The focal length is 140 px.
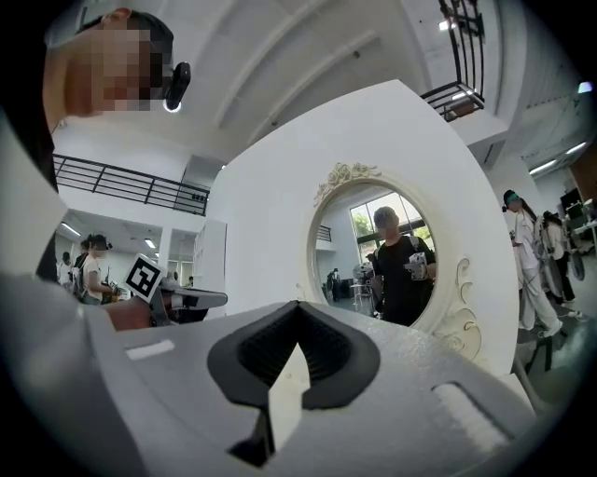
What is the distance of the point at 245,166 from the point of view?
57.98 inches

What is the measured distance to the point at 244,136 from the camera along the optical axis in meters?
4.216

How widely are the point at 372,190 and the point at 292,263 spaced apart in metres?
0.471

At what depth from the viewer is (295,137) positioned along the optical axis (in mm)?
850

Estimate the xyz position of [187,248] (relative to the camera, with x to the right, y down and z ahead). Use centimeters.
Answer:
(-330.6, 37.2, 350.7)

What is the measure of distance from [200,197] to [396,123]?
4154mm

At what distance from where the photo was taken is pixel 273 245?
31.90 inches

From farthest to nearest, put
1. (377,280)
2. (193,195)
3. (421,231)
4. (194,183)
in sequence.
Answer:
(194,183)
(193,195)
(377,280)
(421,231)

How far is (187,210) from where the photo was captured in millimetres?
2928

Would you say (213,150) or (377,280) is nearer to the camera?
(377,280)

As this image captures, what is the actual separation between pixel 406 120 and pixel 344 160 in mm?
304

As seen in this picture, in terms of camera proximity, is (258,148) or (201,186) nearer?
(258,148)

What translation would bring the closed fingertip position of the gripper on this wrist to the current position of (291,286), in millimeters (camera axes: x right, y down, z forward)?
(-33, 193, 554)

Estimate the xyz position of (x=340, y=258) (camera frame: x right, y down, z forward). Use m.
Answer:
(0.157, 0.088, 0.524)

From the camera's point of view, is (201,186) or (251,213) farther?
(201,186)

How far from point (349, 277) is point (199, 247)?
1.857 metres

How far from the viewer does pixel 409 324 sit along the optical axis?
30.5cm

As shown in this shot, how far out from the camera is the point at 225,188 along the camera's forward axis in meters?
2.017

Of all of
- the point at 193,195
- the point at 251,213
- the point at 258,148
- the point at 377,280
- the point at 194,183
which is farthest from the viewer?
the point at 194,183

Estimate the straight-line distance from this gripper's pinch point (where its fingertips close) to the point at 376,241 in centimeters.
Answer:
42.7

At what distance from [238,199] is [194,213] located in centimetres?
256.1

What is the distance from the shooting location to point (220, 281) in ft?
4.515

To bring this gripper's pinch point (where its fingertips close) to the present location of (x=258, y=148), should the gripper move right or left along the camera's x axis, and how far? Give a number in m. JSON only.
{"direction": "left", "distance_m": 0.418}

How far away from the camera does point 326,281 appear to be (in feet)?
1.801

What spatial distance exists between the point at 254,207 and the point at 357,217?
2.748ft

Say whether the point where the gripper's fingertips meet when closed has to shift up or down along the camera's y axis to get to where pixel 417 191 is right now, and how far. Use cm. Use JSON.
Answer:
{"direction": "up", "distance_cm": 18.5}

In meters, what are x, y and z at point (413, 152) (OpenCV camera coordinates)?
(0.383, -0.281, 0.358)
